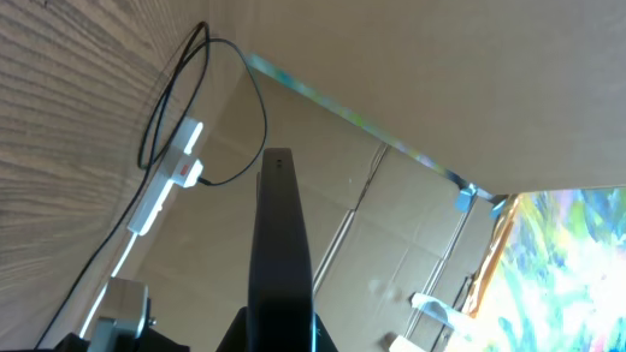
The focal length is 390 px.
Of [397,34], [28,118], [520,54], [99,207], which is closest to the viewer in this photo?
[28,118]

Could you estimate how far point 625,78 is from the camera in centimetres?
51.8

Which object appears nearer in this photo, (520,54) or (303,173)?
(520,54)

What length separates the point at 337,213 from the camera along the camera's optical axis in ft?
3.62

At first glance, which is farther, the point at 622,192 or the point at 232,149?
the point at 622,192

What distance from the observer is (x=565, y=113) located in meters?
0.63

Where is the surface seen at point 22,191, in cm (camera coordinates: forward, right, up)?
(24.1, -19.0, -1.0)

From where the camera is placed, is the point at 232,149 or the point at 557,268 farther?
the point at 557,268

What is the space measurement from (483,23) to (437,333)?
92.3 centimetres

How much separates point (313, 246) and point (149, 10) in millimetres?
860

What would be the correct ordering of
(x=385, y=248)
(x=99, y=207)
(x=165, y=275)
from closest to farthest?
1. (x=99, y=207)
2. (x=165, y=275)
3. (x=385, y=248)

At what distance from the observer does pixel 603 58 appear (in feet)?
1.65

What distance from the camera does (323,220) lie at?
1092mm

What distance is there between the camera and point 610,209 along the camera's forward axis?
1.30 metres

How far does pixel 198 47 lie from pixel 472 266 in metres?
1.03

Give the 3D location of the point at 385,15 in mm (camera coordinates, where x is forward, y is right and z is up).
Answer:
(606, 108, 243)

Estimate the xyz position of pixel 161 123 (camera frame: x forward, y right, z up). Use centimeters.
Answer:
(49.9, -19.7, 6.9)

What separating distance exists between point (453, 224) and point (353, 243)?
310 millimetres

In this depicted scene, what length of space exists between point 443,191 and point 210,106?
72.9 centimetres

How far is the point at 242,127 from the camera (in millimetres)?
1057

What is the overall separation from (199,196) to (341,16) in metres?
0.59

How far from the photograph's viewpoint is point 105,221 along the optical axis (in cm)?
46.5

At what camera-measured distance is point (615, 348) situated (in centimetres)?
129.3
